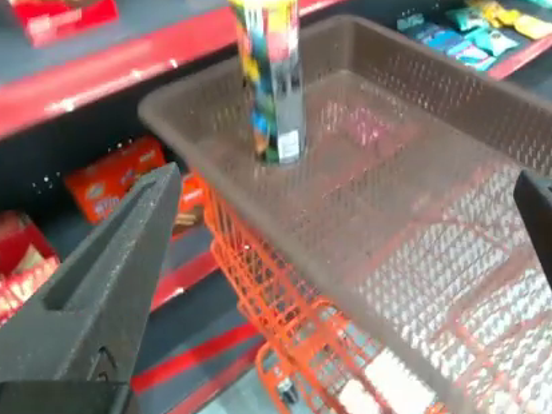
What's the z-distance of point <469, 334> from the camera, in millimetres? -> 403 mm
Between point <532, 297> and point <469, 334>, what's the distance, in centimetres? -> 8.2 cm
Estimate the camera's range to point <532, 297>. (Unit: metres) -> 0.419 m
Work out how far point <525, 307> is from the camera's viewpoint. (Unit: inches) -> 16.3 in
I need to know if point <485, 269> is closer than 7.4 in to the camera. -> no
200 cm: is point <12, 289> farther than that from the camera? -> no
